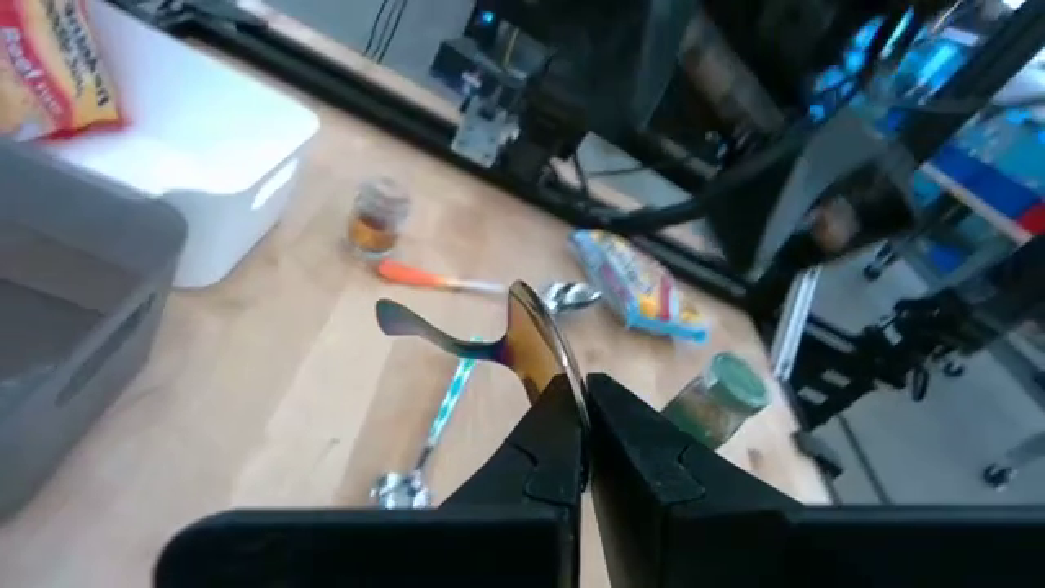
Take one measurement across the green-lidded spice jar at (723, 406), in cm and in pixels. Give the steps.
Real span ≈ 4.0 cm
Edges: (695, 379), (742, 424)
Apparent span = √((742 - 695)² + (424 - 379)²) = 65 px
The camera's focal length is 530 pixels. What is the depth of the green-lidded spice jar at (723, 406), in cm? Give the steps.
Depth = focal length × real span / apparent span = 530 × 4.0 / 65 = 32.6 cm
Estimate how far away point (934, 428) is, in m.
2.94
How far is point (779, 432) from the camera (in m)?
0.53
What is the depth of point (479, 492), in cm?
6.1
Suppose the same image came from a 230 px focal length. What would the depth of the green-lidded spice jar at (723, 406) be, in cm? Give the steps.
Depth = focal length × real span / apparent span = 230 × 4.0 / 65 = 14.2 cm
